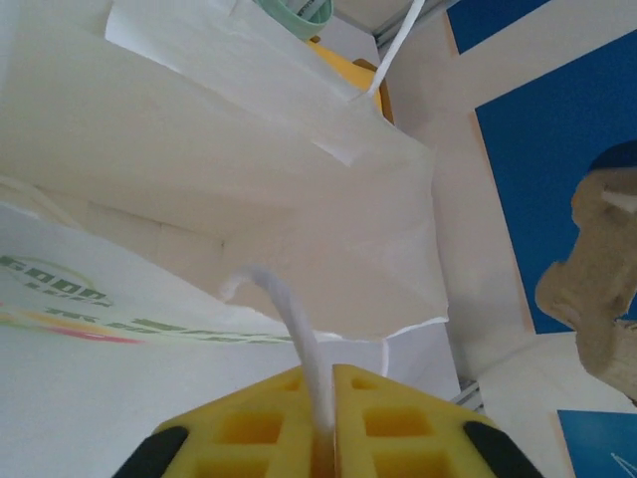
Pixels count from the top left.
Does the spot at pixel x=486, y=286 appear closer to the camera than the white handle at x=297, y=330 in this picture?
No
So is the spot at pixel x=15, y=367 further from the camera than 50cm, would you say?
No
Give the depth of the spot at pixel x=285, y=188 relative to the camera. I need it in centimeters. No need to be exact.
30cm
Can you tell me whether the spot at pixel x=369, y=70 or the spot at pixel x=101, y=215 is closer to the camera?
The spot at pixel x=101, y=215
